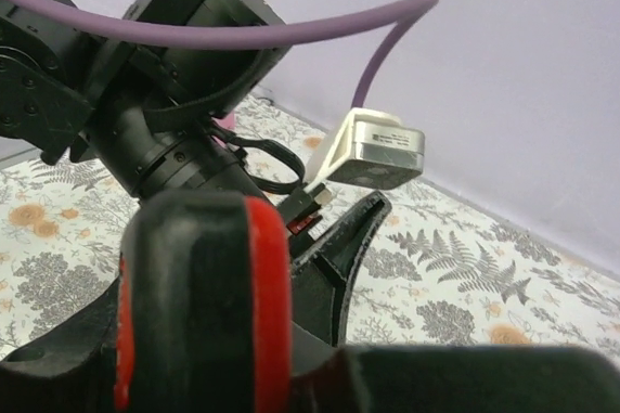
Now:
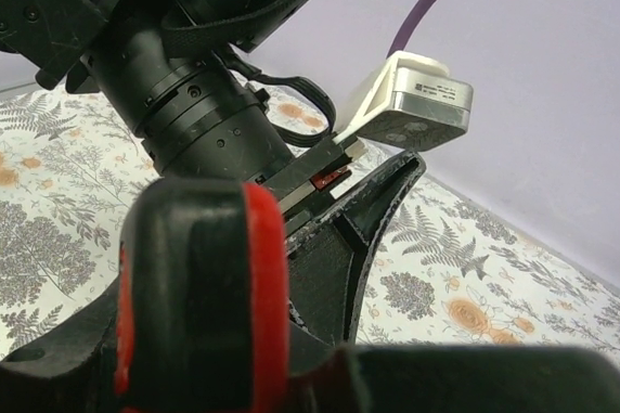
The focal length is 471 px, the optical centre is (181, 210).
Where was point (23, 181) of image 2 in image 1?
[63, 232]
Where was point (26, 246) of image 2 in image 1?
[68, 295]
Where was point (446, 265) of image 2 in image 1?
[484, 290]
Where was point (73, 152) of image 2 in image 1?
[108, 200]
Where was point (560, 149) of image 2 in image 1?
[597, 165]
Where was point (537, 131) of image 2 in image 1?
[569, 149]
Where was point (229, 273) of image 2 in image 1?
on the gripper
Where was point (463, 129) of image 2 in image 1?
moved
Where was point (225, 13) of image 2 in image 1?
moved
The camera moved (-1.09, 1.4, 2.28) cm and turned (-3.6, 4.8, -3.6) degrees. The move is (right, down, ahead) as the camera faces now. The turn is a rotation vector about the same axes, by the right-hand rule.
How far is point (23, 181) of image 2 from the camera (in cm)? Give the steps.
In image 1: (63, 232)
Lens distortion: small
Corrected for the turn = (63, 232) rotated by (3.6, -4.8, 3.6) degrees = (20, 194)
Disparity in y = 194 - 181 = 13 px
Pixels from centre = 194 - 210 = -16 px
Depth = (focal length · move down - pixels from centre · move ahead) / disparity = (471 · 1.4 - (-16) · 2.28) / 13 = (659.4 - (-36.48)) / 13 = 695.88 / 13 = 53.5 cm
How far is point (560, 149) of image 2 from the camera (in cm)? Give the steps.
In image 1: (597, 165)
Lens distortion: too large to triangulate
Depth by eye ≈ 54.1 cm
